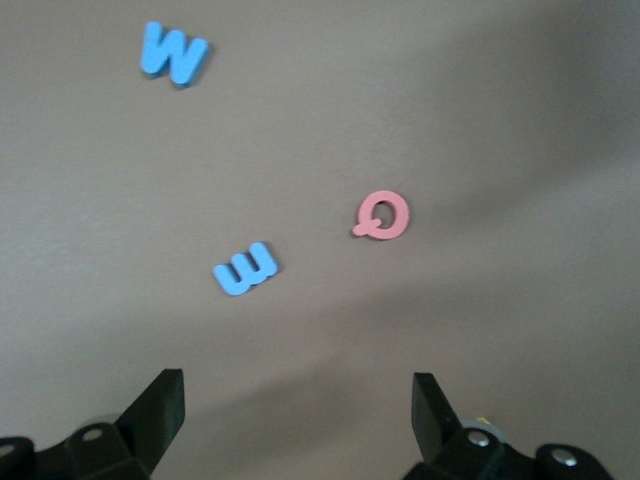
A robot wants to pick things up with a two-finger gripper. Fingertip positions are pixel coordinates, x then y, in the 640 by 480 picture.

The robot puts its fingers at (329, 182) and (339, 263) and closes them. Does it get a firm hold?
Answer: No

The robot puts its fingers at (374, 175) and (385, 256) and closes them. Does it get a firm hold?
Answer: Yes

